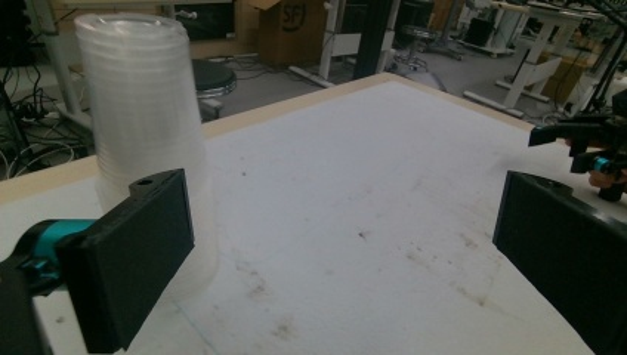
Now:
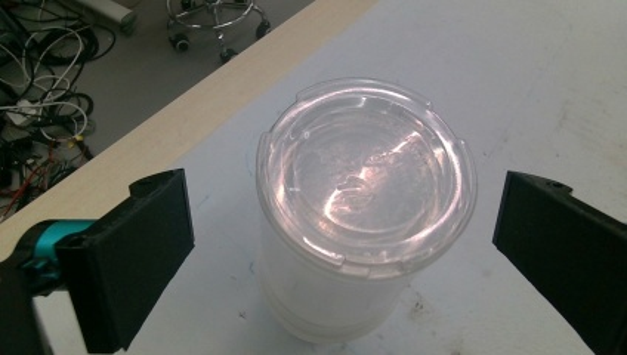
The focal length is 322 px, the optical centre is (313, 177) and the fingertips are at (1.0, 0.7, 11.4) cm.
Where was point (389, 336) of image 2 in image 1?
[224, 308]
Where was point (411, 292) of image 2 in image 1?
[256, 278]
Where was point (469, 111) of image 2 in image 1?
[344, 173]
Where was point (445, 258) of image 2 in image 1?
[295, 258]
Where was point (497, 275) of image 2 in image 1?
[338, 275]
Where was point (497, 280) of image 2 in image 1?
[338, 278]
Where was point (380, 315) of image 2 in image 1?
[220, 291]
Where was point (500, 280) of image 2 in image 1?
[340, 278]
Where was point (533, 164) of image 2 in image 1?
[388, 208]
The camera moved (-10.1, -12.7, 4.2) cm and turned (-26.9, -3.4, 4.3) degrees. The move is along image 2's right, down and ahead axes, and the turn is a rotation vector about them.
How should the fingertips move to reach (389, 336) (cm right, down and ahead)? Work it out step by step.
Same point in image 1: (224, 308)
Lens distortion: small
With the camera's turn undone = (224, 308) rotated by (26.9, 3.4, -4.3) degrees = (254, 155)
Parallax in y = 155 - 336 = -181 px
Pixels from centre = 155 - 177 = -22 px
Depth = (focal length · move down - pixels from centre · move ahead) / parallax = (322 · (-12.7) - (-22) · 4.2) / (-181) = (-4089.4 - (-92.4)) / (-181) = -3997 / (-181) = 22.1 cm
Right of the camera = (x - centre x) · depth / focal length = (389 - 313) · 22.1 / 322 = 5.2 cm
Down from the camera = (y - centre y) · depth / focal length = (336 - 177) · 22.1 / 322 = 10.9 cm
From the fingertips = (right, down, depth) - fingertips = (5.2, 10.9, 22.1) - (1.0, 0.7, 11.4) = (4.2, 10.2, 10.7) cm
Is that point where the fingertips would close? no
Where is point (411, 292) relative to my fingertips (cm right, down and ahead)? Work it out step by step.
Same point in image 1: (256, 278)
Lens distortion: small
With the camera's turn undone = (256, 278) rotated by (26.9, 3.4, -4.3) degrees = (279, 126)
Parallax in y = 126 - 292 = -166 px
Pixels from centre = 126 - 177 = -51 px
Depth = (focal length · move down - pixels from centre · move ahead) / parallax = (322 · (-12.7) - (-51) · 4.2) / (-166) = (-4089.4 - (-214.2)) / (-166) = -3875.2 / (-166) = 23.3 cm
Right of the camera = (x - centre x) · depth / focal length = (411 - 313) · 23.3 / 322 = 7.1 cm
Down from the camera = (y - centre y) · depth / focal length = (292 - 177) · 23.3 / 322 = 8.3 cm
From the fingertips = (right, down, depth) - fingertips = (7.1, 8.3, 23.3) - (1.0, 0.7, 11.4) = (6.1, 7.6, 11.9) cm
Is that point where the fingertips would close? no
